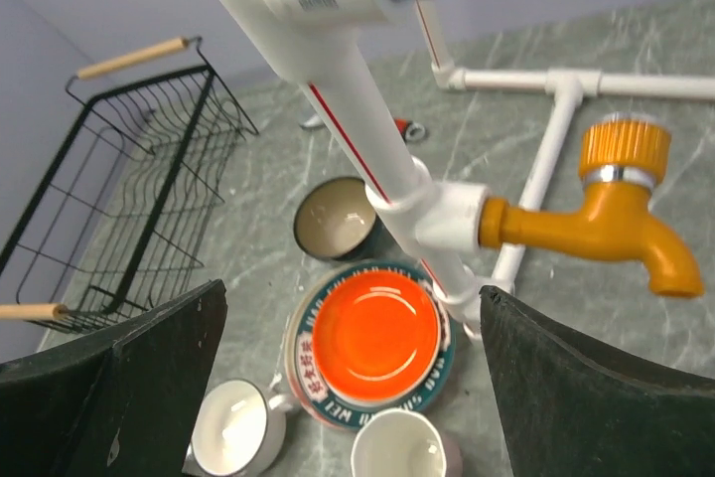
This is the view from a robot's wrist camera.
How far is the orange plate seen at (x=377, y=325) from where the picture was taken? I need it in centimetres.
Close to 51.2 cm.

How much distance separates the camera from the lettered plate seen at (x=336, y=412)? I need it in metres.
Somewhere near 0.483 m.

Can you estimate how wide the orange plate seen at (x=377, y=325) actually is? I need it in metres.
About 0.151 m.

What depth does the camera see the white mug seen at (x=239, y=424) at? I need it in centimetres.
It's roughly 53.5 cm from the lens.

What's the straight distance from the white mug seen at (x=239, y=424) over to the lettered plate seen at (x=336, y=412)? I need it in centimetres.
Around 13.9 cm.

